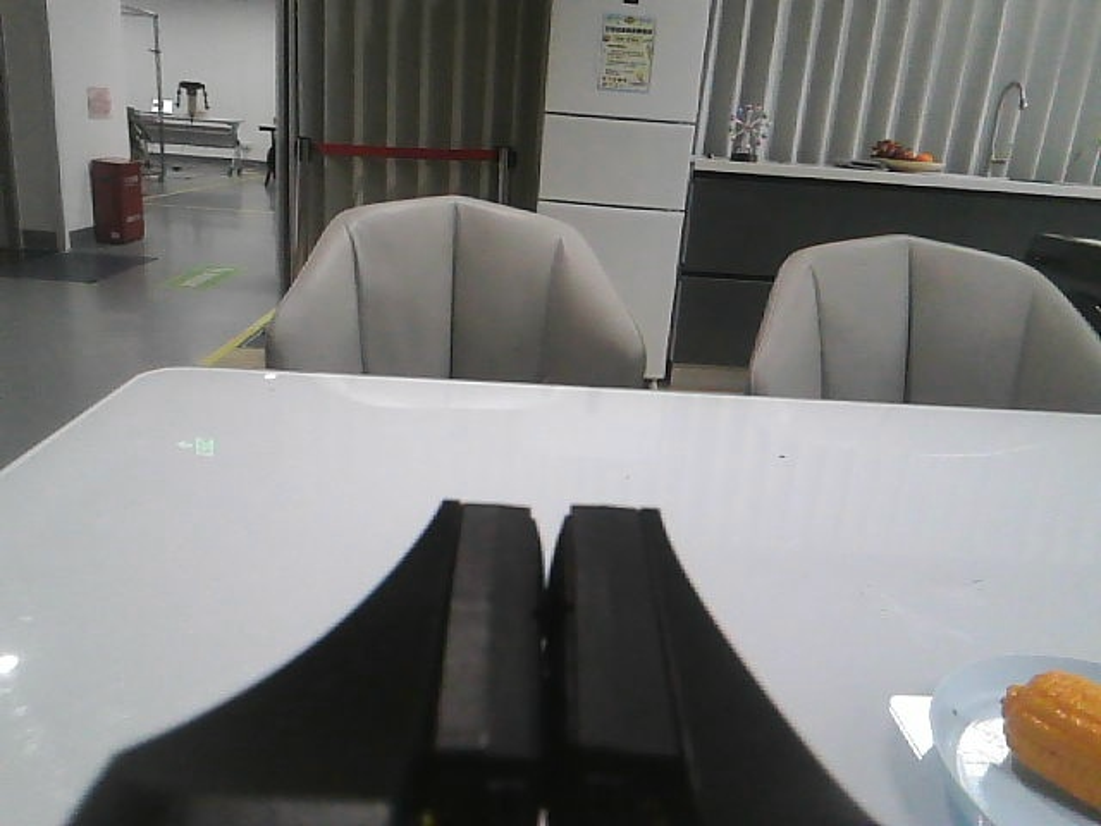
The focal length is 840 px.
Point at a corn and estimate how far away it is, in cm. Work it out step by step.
Location: (1053, 713)
Edges: (1051, 671), (1051, 782)
Apparent span = 782 − 671 = 111 px
Real span ≈ 4.9 cm
Depth = focal length × real span ÷ apparent span = 840 × 4.9 ÷ 111 = 37.1 cm
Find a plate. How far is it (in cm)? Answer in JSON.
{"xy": [965, 713], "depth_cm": 43.0}
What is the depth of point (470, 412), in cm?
82.6
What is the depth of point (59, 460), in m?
0.645
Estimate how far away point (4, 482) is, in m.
0.603
